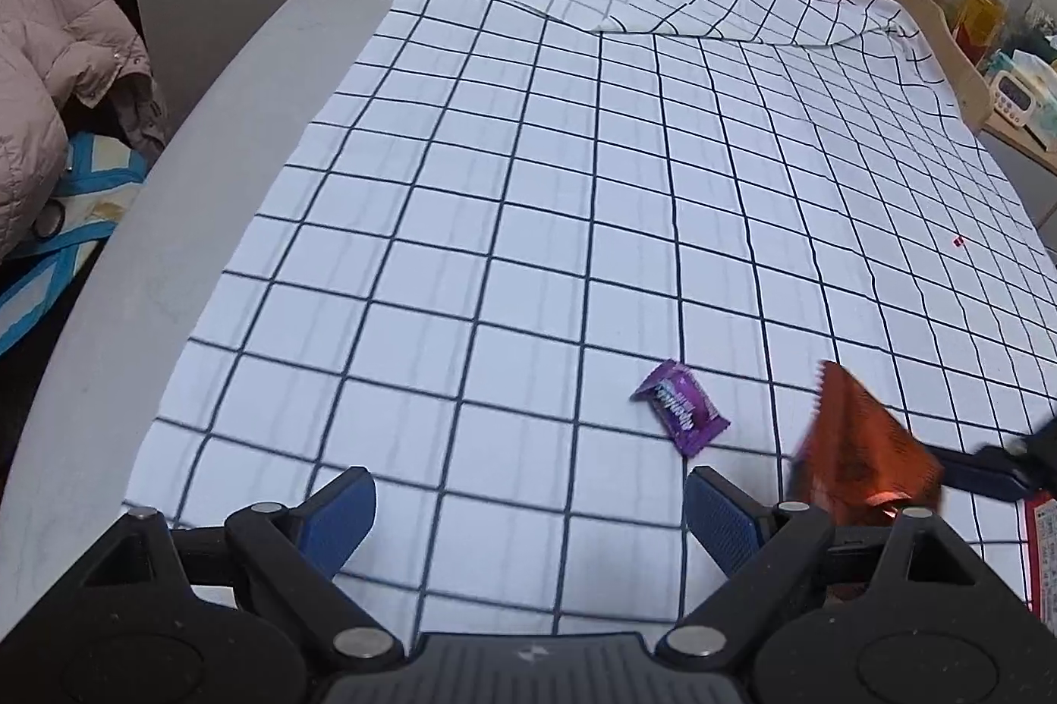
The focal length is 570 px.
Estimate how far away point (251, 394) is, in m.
0.209
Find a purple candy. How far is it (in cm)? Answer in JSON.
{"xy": [681, 403], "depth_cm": 23.0}
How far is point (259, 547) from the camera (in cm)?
8.0
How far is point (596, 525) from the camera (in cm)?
20.7
